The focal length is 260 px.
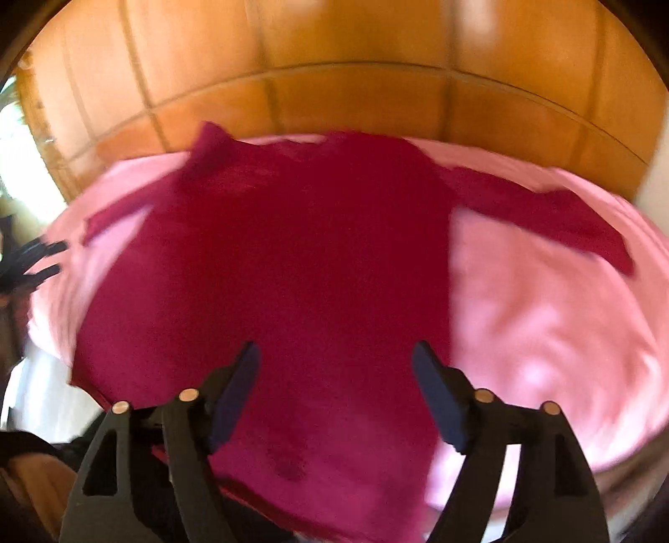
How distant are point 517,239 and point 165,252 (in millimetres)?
477

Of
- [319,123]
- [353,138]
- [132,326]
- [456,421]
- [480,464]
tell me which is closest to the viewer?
[480,464]

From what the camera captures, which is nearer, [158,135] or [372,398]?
[372,398]

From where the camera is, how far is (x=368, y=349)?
8.60 inches

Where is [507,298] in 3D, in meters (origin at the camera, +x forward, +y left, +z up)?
(0.239, -0.189, -0.021)

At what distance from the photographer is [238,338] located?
9.02 inches

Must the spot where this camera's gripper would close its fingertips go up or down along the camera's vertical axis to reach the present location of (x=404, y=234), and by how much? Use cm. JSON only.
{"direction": "up", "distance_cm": 8.6}

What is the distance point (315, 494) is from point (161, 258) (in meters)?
0.320

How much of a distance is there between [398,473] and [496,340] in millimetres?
153

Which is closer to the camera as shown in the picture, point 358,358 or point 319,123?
point 358,358

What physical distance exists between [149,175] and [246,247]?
17.05 inches

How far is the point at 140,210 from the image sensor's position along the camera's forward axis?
1.225ft

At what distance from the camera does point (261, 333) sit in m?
0.231

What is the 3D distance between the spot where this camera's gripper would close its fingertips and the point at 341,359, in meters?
0.091

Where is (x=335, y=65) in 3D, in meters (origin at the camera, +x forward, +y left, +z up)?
(0.384, -0.001, 0.421)

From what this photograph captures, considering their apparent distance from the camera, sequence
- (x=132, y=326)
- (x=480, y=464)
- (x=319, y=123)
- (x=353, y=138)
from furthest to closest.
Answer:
(x=319, y=123) > (x=353, y=138) > (x=132, y=326) > (x=480, y=464)

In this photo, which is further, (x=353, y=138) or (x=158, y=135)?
(x=158, y=135)

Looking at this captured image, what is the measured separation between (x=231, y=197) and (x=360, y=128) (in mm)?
336

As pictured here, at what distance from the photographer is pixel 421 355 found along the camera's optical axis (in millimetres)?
106

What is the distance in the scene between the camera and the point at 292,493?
15.0 centimetres

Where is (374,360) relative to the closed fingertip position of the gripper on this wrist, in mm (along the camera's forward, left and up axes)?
(83, -32, -33)

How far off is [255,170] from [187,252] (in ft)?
0.560

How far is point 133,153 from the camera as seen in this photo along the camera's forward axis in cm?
57.2

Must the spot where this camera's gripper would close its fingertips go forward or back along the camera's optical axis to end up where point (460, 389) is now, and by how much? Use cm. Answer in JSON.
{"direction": "back", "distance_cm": 5.3}

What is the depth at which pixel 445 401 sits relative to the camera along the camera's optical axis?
77 millimetres

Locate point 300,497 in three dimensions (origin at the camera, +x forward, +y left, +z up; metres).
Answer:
(0.148, 0.028, -0.171)

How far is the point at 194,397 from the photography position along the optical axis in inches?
2.71
